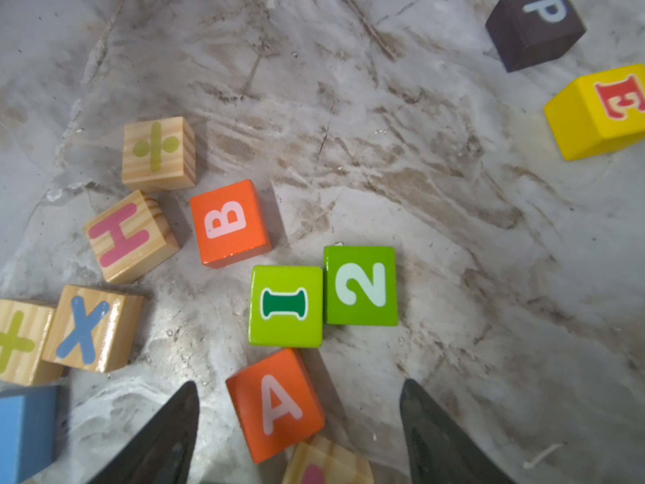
(1) What's the distance between pixel (x=491, y=397) and pixel (x=177, y=324)? (Unit: cm)
Solution: Between pixel (x=491, y=397) and pixel (x=177, y=324), the distance is 13.9 centimeters.
(2) Determine the distance from pixel (x=159, y=237) to pixel (x=248, y=29). (Unit: cm)
Solution: Pixel (x=159, y=237) and pixel (x=248, y=29) sit about 12.3 centimeters from each other.
(3) Find the distance between pixel (x=521, y=208) and the camera. (Unit: cm)
Solution: The distance between the camera and pixel (x=521, y=208) comes out to 13.4 centimeters.
(4) What's the camera depth reading for pixel (x=159, y=237)? (Unit: cm)
Solution: The distance between the camera and pixel (x=159, y=237) comes out to 11.4 centimeters.
(5) Let me know the depth of pixel (x=443, y=278). (Unit: cm)
Solution: The camera sees pixel (x=443, y=278) at a depth of 12.7 centimeters.
(6) Range to pixel (x=48, y=20)? (Unit: cm)
Solution: The distance from the camera to pixel (x=48, y=20) is 15.3 centimeters.
